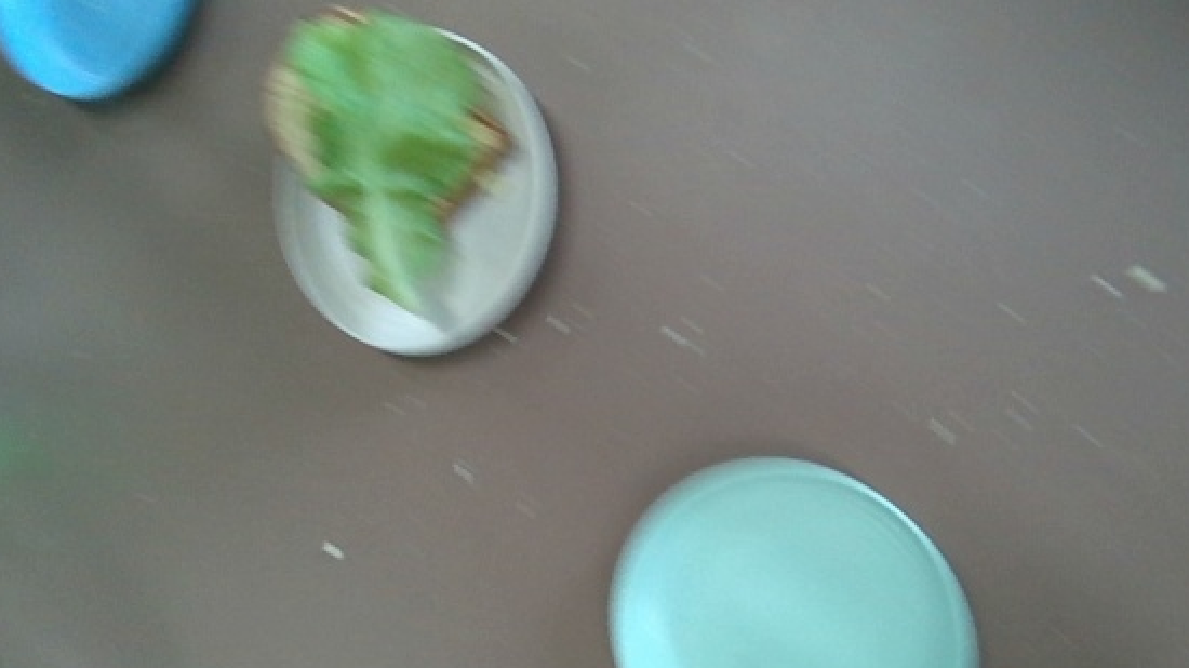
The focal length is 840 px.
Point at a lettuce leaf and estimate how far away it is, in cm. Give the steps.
Pixel: (394, 89)
Opposite edges: (373, 14), (421, 286)
Size in pixels = sqrt((421 - 373)^2 + (286 - 14)^2) = 276 px
Actual size: about 16.6 cm
Depth = focal length * actual size / size in pixels = 840 * 16.6 / 276 = 50.5 cm
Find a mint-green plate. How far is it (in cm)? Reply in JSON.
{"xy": [783, 599], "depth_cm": 48.0}
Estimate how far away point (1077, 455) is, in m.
0.427
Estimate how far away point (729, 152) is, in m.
0.479
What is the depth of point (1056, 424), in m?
0.430
